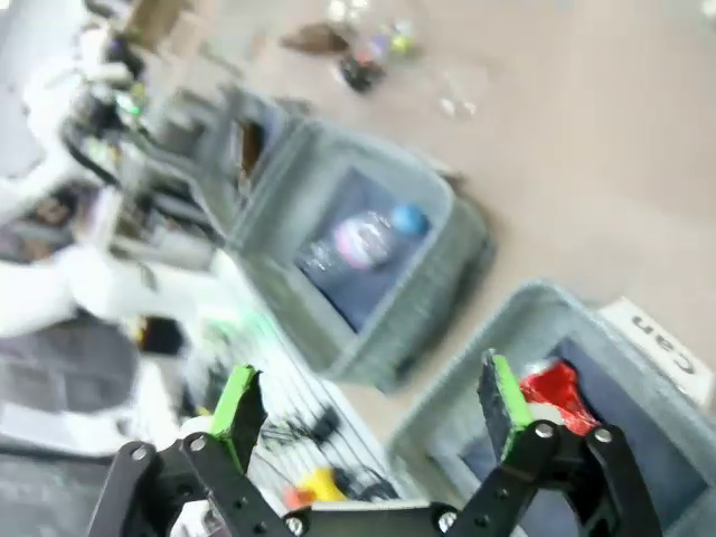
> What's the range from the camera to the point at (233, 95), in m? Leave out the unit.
0.744
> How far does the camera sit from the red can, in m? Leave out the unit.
0.297
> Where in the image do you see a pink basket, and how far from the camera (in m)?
no pink basket in this image
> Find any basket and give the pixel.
(526, 316)
